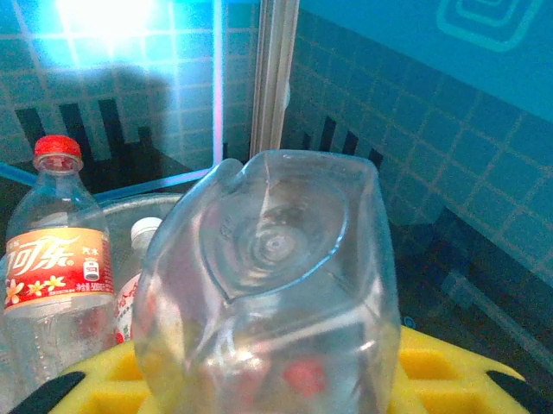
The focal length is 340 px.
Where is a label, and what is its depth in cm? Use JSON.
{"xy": [54, 263], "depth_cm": 20.6}
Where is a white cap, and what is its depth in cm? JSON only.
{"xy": [144, 224], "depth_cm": 29.0}
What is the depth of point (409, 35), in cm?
31.6
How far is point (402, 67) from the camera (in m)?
0.333
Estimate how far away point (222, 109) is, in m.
0.512
